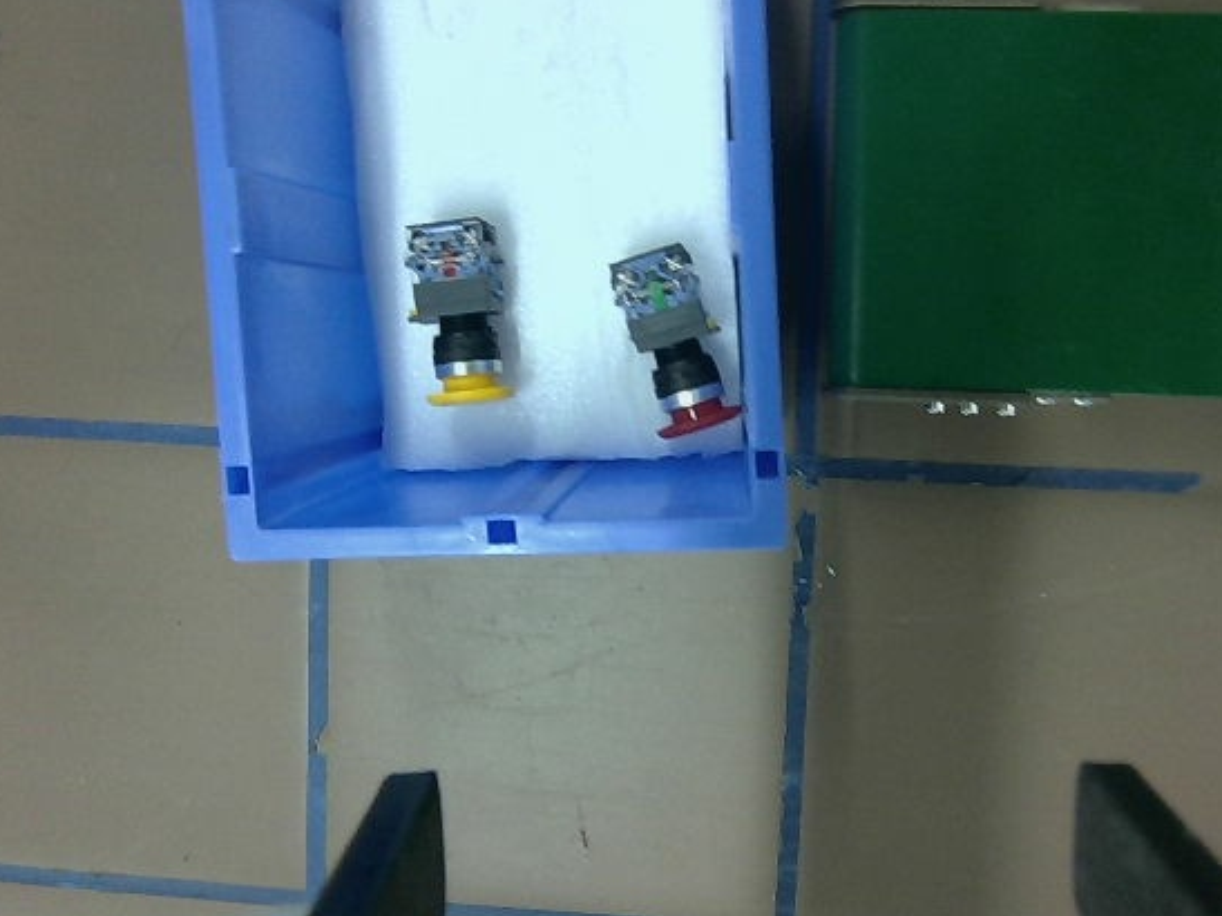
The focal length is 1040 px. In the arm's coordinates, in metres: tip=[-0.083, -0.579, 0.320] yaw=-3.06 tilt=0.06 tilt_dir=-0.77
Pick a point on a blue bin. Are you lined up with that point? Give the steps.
Blue bin: at (309, 485)
Spot straight below the gripper: (734, 543)
Error right in the image ≈ -0.169 m
Error up in the image ≈ 0.018 m
Image right, in the arm's axes = (cos(yaw), sin(yaw)) = (cos(-3.06), sin(-3.06)) = (-0.997, -0.082)
Image up, in the arm's axes = (-sin(yaw), cos(yaw)) = (0.082, -0.997)
Move = error right × image right + error up × image up = -0.169 × (-0.997, -0.082) + 0.018 × (0.082, -0.997) = (0.170, -0.004) m
New position = tip + move = (-0.083, -0.579) + (0.170, -0.004) = (0.087, -0.583) m
Distance to move = √(0.170² + (-0.004)²) = 0.170 m
Lined up (within 0.02 m)? 0.170 ≥ 0.02, so no
